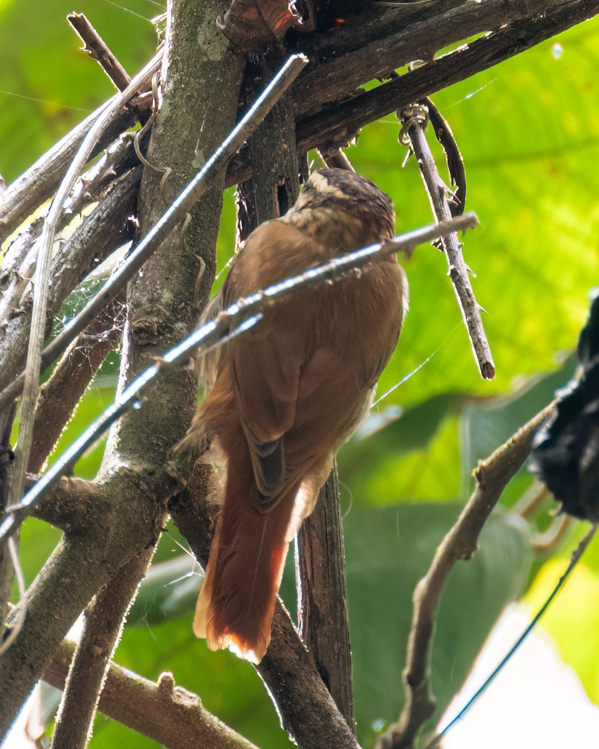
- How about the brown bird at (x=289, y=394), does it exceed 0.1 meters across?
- no
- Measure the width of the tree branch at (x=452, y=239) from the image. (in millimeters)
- 5 millimeters
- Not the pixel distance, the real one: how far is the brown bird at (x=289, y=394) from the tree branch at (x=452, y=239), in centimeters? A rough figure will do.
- 7 centimeters
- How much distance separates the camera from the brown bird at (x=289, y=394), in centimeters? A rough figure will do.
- 43 centimeters
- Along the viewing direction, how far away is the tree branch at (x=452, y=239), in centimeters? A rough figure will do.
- 42 centimeters
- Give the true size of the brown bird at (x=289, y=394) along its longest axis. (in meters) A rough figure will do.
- 0.17 meters
